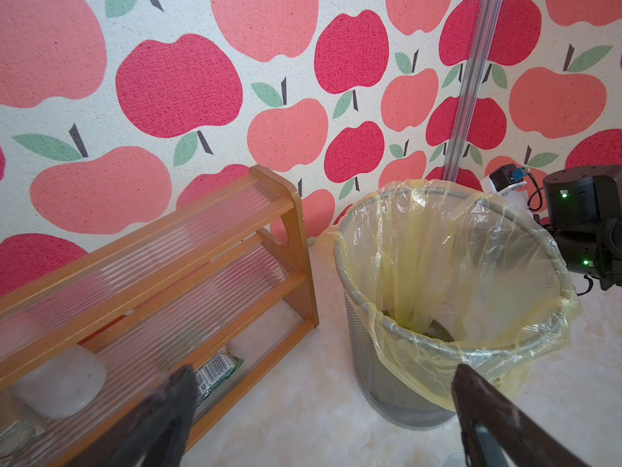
I want to know the distance between the gripper fingertips and the bin located at x=366, y=381. Measure in cm. -> 34.9 cm
To grab the rack located at x=301, y=259, do I steer left or right? -> left
Advance the TCP 14 cm along its approach direction: would it remain short of the rack located at x=301, y=259? True or false? -> true
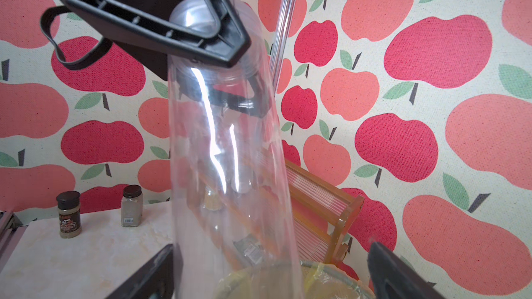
I want to know the distance between the gripper fingertips and the tall jar located at x=228, y=171. Measure in cm. -> 4.4 cm
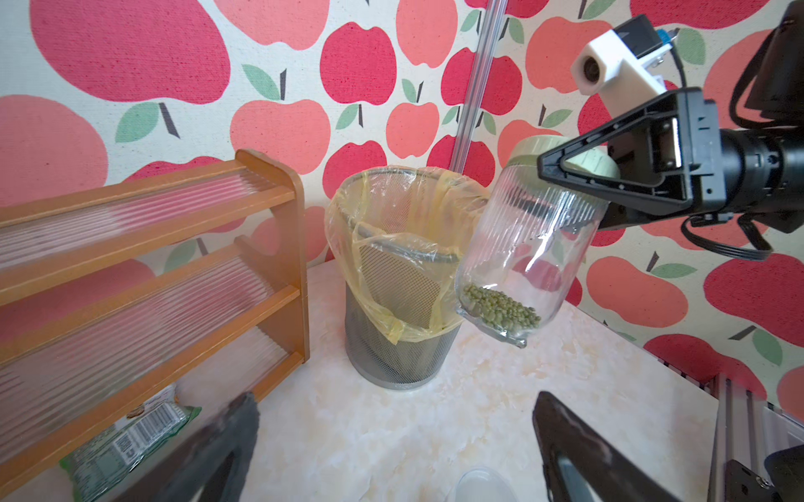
I want to know the distance between the gripper fingertips and the green packet located at x=131, y=440. Measure in cm. -> 40.0 cm
